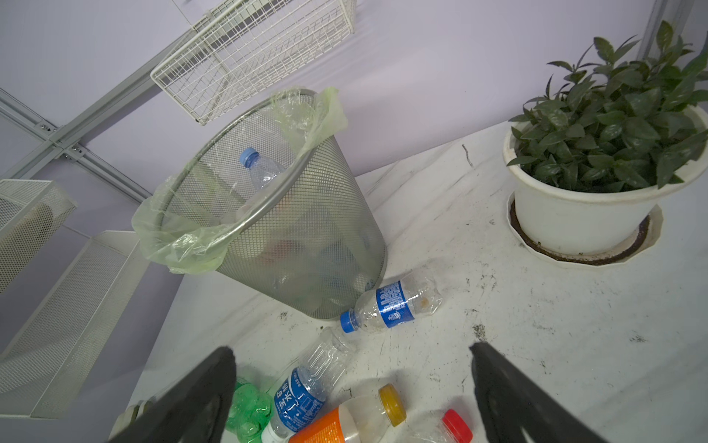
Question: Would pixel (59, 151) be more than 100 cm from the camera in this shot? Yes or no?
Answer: No

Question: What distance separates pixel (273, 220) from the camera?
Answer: 24.6 cm

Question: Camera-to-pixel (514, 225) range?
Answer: 39.1 cm

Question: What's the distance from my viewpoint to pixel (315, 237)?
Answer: 29.5 cm

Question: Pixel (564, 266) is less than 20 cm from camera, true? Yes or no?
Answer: No

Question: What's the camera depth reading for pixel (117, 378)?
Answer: 57.2 cm

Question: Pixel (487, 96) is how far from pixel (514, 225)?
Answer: 27.8 cm

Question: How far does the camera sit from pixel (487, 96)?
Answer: 51.7 cm

